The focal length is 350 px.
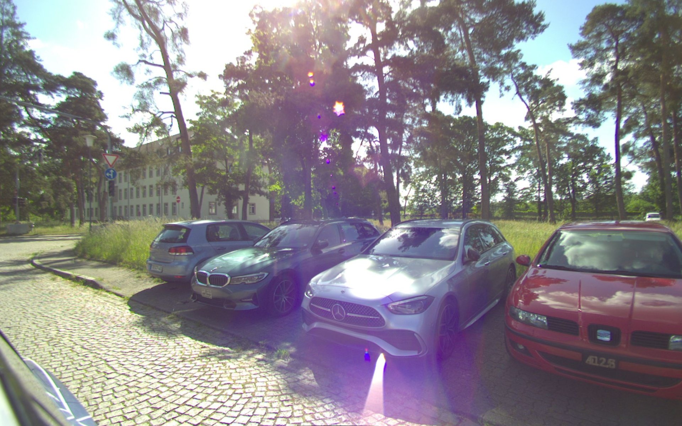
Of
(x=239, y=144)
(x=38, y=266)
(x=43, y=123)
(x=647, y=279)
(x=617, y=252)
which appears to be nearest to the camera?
(x=647, y=279)

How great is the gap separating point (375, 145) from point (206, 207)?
177 feet

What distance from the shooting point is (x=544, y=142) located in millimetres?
49010

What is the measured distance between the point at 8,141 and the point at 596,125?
58273 millimetres

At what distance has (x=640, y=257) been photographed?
4428 millimetres

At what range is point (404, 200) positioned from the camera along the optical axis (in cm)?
5559

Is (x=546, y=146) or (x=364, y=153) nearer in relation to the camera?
(x=364, y=153)

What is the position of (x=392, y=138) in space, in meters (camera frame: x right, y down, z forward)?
(1.99, -2.47, 12.35)

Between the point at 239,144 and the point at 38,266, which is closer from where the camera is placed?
the point at 38,266

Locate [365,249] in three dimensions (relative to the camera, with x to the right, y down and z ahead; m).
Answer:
(0.46, 0.58, 5.52)

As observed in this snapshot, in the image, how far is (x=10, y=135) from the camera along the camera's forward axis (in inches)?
1407

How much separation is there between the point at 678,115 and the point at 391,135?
1512 inches

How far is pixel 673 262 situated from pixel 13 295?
36.0 ft

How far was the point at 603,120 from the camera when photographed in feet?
112

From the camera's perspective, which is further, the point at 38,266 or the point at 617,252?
the point at 38,266

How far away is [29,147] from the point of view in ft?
112

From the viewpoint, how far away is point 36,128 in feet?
114

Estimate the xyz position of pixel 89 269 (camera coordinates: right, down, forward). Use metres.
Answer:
(-7.06, 1.62, 10.15)

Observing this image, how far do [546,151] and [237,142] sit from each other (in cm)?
3793

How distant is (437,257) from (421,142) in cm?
916

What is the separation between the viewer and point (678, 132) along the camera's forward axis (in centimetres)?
3380

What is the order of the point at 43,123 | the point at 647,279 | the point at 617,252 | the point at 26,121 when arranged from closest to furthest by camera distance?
the point at 647,279 → the point at 617,252 → the point at 43,123 → the point at 26,121

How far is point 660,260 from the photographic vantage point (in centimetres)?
425
